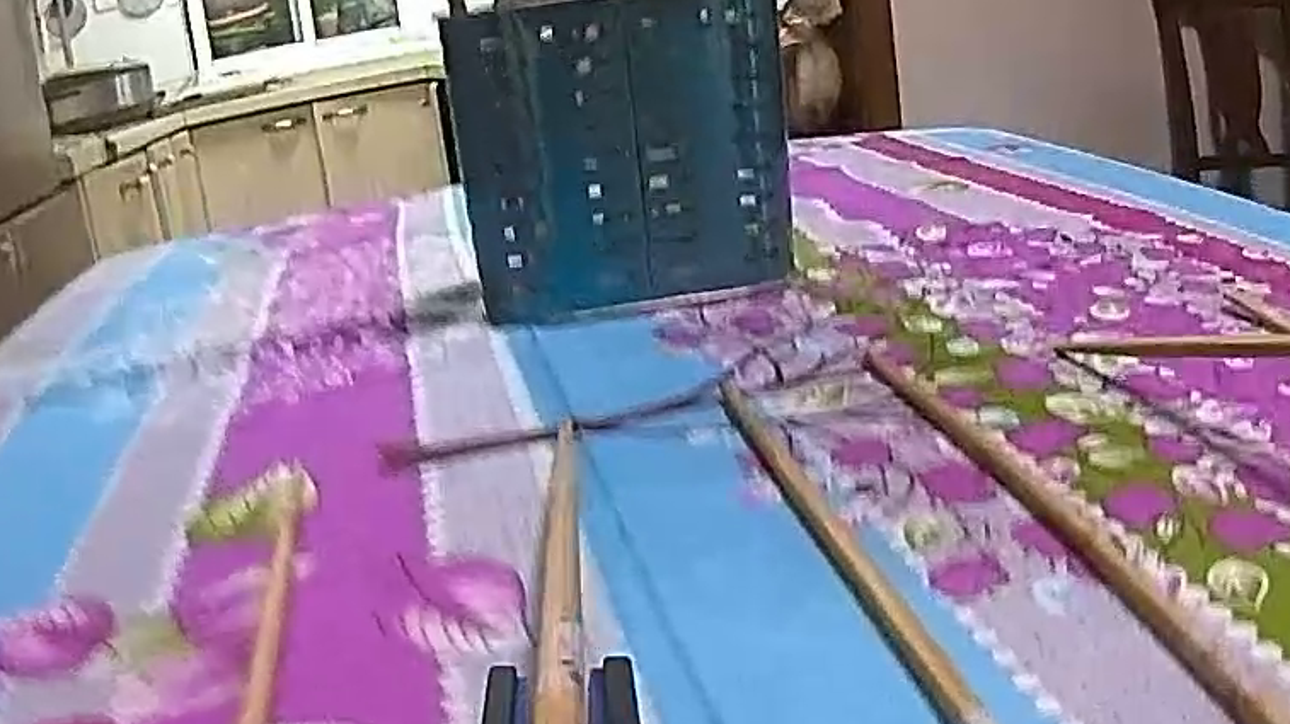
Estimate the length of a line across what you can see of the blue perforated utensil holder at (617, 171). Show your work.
True size: about 14.7 cm
Opposite edges: (456, 169), (787, 133)
Size in the image = sqrt((787 - 456)^2 + (169 - 133)^2) = 333 px
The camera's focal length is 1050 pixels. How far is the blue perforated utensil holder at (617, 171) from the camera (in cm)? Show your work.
Depth = focal length * true size / size in the image = 1050 * 14.7 / 333 = 46.4 cm
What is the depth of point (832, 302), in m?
0.440
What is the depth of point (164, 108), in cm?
305.8
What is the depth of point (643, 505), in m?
0.295
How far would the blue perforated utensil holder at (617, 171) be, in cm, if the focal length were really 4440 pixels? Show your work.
Depth = focal length * true size / size in the image = 4440 * 14.7 / 333 = 196.0 cm
